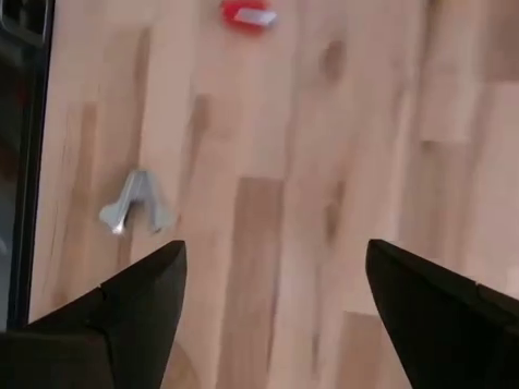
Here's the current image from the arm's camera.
Please report the left/right offset of the silver staple remover @ (139, 185) from the gripper. I need it in centimeters. Close to 10.6 centimeters to the left.
Looking at the image, how far left or right of the fingertips is the small red stapler @ (248, 13) (centimeters)? 1.1 centimeters to the left, approximately.
In the tool frame, what's the up-or-down component of the offset to the small red stapler @ (248, 13) from the tool axis (centimeters)? I'd say 9.1 centimeters up.
How far must you still advance to be level with the silver staple remover @ (139, 185) (centimeters)? 19.7 centimeters or so.
How far ahead along the tool axis is the small red stapler @ (248, 13) from the TCP (centimeters)? Estimated 21.8 centimeters.
